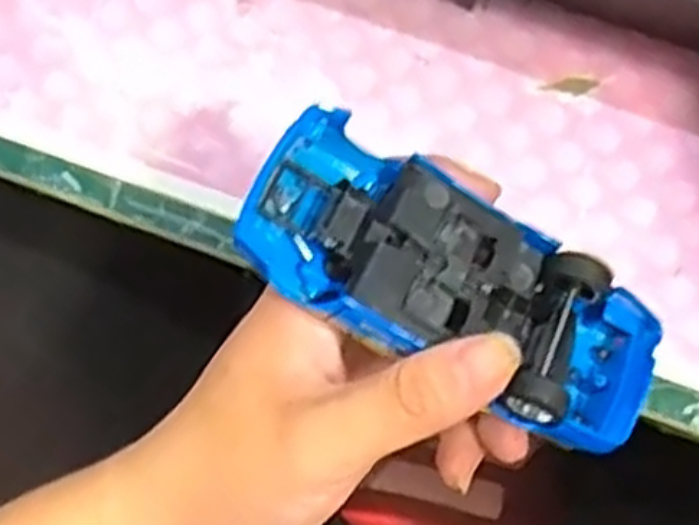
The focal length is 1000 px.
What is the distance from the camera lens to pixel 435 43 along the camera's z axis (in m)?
0.40

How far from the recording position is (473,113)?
401mm

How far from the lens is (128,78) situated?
0.41m

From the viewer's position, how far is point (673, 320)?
1.258ft

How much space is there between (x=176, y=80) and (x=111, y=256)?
122 millimetres

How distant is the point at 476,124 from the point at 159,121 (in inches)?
5.06

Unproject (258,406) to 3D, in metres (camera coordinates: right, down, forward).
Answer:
(-0.026, 0.041, 0.285)

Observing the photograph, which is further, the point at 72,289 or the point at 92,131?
the point at 72,289

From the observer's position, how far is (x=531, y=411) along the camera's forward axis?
292 mm

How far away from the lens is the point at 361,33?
0.40 meters

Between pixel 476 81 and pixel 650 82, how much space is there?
69mm

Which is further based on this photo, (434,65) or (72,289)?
(72,289)

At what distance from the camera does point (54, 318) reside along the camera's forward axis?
0.50 metres

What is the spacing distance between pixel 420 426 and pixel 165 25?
0.22 m

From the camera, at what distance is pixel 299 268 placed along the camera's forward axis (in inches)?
11.50

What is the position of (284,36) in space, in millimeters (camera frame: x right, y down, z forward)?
(-26, -91, 404)

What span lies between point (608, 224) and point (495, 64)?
0.08 m

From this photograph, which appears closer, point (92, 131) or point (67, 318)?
point (92, 131)

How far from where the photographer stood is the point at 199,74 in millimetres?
407

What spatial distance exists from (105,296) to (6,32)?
14.2 centimetres

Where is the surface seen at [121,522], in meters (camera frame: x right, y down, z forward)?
(-0.068, 0.078, 0.300)
